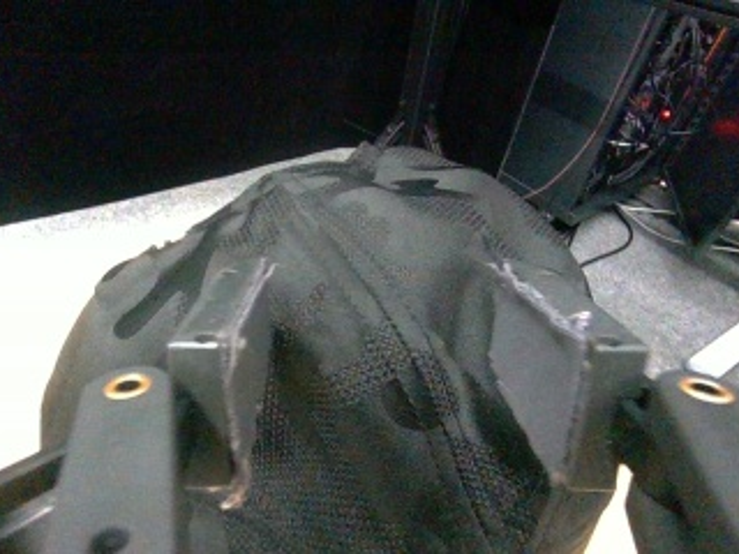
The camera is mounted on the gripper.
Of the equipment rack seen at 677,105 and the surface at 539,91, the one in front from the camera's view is the surface at 539,91.
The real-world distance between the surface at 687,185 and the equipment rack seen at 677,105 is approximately 0.27 m.
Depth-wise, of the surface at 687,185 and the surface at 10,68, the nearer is the surface at 10,68.
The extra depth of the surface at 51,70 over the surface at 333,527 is 0.88 m.
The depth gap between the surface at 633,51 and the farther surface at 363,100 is 0.29 m.
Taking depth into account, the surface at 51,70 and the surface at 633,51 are 1.31 m apart.
